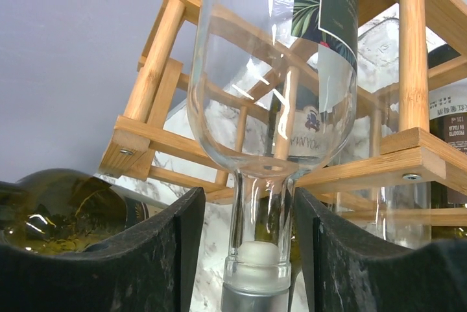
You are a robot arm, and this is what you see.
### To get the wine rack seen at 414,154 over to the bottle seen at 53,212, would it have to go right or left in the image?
left

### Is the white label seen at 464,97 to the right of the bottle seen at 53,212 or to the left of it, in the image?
right

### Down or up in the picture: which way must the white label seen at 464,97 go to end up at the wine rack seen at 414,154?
down

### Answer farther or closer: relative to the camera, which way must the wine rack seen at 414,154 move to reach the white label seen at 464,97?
farther

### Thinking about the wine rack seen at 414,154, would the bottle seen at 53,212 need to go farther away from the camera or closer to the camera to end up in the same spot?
closer

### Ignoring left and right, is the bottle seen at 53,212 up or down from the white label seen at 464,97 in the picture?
down

